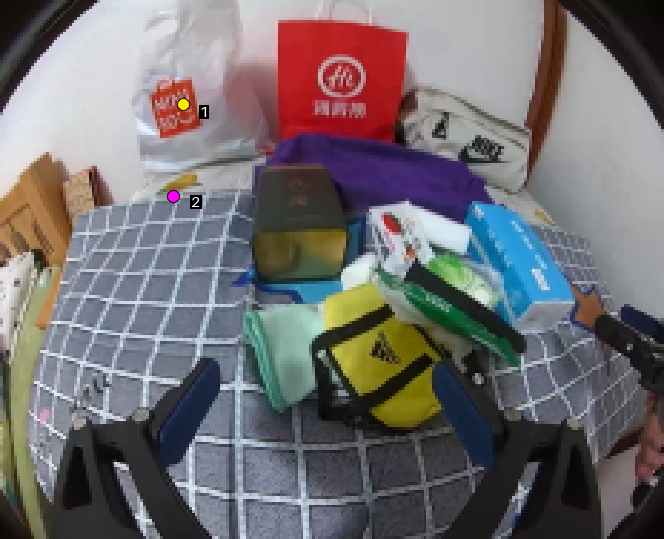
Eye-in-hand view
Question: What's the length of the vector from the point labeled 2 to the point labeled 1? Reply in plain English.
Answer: From the point labeled 2 to the point labeled 1 it is 6.2 inches.

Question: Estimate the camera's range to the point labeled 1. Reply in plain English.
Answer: The distance from the camera to the point labeled 1 is 10.5 inches.

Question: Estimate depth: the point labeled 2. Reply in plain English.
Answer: Along the camera's viewing axis, the point labeled 2 is 11.2 inches out.

